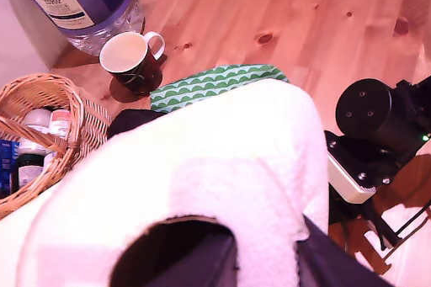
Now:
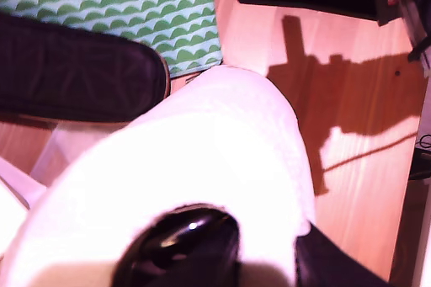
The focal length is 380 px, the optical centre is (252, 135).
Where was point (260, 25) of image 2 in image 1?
[327, 122]
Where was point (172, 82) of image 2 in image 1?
hidden
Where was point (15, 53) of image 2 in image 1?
hidden
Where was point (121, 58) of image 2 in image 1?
hidden
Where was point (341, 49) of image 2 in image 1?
hidden
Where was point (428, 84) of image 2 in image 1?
out of view
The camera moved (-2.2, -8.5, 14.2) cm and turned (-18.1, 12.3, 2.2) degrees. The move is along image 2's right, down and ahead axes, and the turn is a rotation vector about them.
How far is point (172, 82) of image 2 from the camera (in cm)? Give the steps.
Match in image 1: hidden, so can't triangulate
Depth by eye ≈ 40.6 cm
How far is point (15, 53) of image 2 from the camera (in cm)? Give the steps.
Match in image 1: hidden, so can't triangulate
Depth by eye ≈ 34.6 cm
